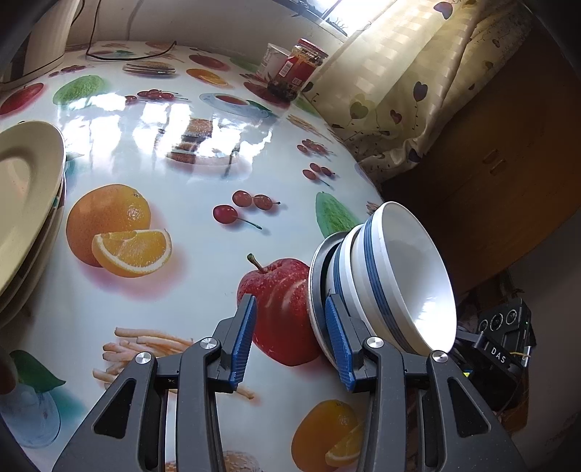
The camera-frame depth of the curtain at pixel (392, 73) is 16 in.
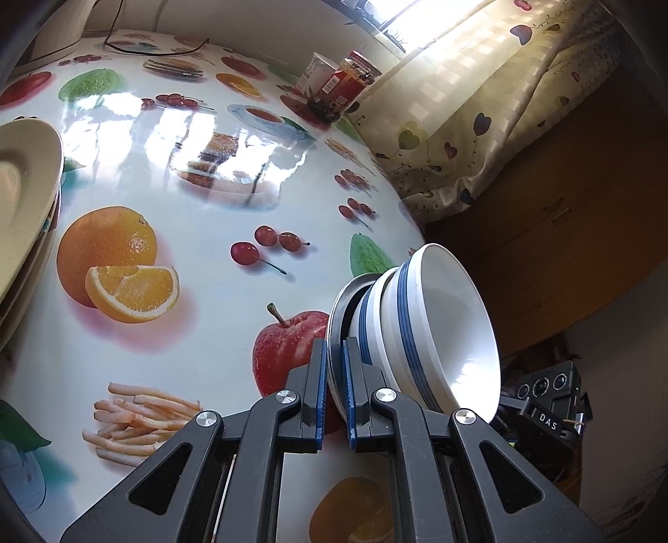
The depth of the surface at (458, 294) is 7 in.
